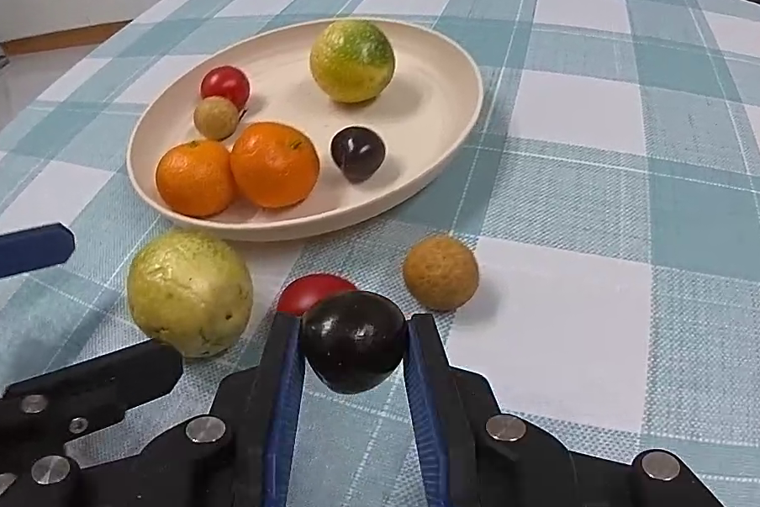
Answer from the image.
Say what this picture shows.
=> A gripper is holding a dark round fruit over a checked tablecloth, with more fruit on and around a plate.
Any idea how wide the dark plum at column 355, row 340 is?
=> 2.4 centimetres.
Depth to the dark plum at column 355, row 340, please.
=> 10.9 centimetres.
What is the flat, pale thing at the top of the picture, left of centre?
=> A cream-coloured plate
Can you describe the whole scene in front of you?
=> A table is covered with a blue-green and white checked cloth, and a pale plate on it holds two orange citrus fruits, a green and yellow fruit, and smaller red, brown and dark round ones. In front of the plate are a yellowish-green fruit, a red one and a brown one. My gripper is holding a shiny, dark round fruit between its jaws.
